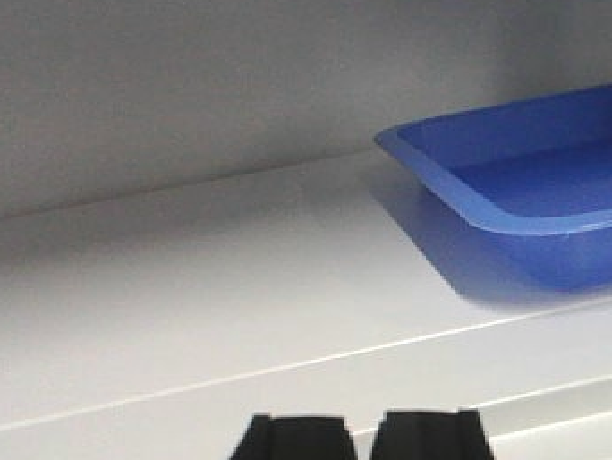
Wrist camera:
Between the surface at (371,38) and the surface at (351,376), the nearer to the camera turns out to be the surface at (351,376).
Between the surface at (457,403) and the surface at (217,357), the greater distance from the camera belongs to the surface at (217,357).
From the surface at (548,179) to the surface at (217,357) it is 222 millimetres.
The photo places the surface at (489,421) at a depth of 238 millimetres.
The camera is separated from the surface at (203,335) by 337 millimetres.
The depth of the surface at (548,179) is 454 millimetres.
